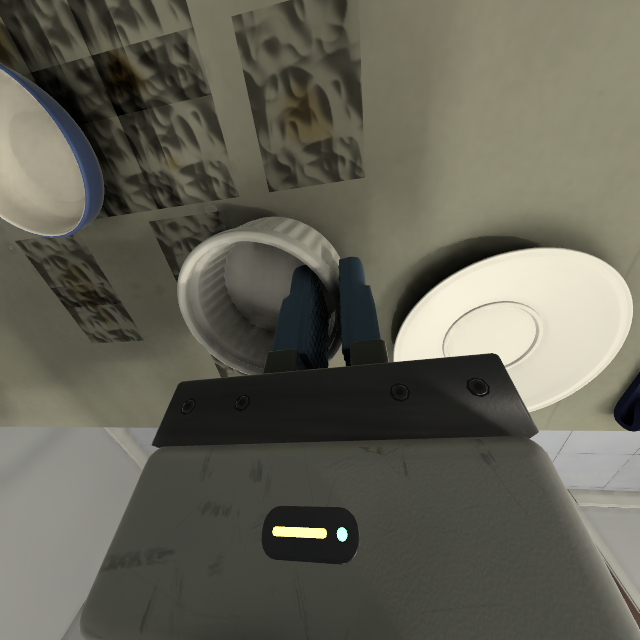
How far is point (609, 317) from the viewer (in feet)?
0.509

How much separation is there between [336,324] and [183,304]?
0.269ft

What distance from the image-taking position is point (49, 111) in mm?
117

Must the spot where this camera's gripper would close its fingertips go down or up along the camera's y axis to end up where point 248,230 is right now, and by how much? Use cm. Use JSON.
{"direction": "up", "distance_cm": 2.1}

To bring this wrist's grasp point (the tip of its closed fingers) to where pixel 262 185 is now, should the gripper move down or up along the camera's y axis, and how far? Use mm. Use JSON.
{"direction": "up", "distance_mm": 68}

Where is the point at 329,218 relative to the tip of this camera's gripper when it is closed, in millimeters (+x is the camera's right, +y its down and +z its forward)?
(-1, -50, 27)

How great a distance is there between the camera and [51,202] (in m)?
0.161

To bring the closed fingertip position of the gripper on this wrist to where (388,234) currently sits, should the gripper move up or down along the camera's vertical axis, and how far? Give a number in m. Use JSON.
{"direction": "up", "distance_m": 0.040}

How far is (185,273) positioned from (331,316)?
0.282 ft

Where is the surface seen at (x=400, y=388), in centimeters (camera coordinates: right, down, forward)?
(2.0, 1.7, 6.0)

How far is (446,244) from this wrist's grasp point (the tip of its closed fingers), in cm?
8.8

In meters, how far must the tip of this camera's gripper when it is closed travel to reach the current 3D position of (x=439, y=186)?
0.090

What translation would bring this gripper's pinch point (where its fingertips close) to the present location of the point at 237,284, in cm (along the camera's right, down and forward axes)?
(-6.2, -0.7, 3.1)

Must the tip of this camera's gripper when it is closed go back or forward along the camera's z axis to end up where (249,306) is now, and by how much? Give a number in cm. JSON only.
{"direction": "forward", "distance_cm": 3.9}

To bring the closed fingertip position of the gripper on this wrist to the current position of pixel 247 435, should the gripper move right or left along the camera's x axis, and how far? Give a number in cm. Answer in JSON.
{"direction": "left", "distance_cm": 2.6}

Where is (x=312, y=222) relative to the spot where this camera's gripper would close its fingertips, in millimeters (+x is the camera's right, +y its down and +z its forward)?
(-12, -48, 30)

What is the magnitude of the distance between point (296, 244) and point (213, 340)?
84 millimetres

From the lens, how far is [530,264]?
0.470 feet

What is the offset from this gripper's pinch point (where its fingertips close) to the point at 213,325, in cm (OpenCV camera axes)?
(-7.3, 2.0, 1.8)

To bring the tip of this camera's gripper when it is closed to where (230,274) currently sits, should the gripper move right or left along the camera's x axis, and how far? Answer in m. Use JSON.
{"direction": "left", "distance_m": 0.066}
